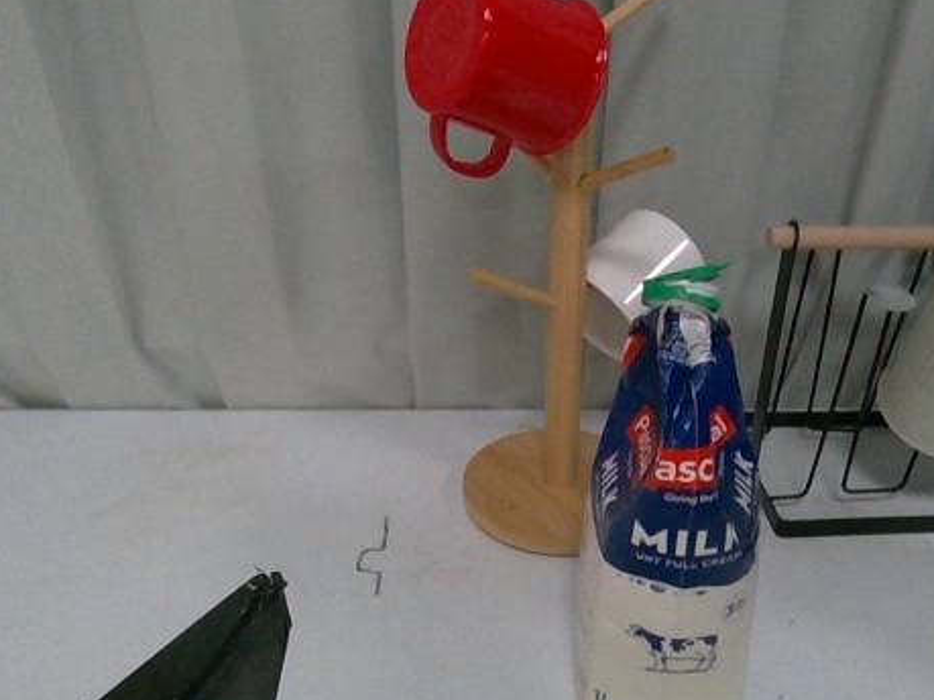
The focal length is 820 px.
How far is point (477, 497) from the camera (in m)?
0.512
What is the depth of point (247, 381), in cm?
59.7
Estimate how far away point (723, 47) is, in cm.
46.6
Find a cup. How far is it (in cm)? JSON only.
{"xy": [505, 57], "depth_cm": 33.8}
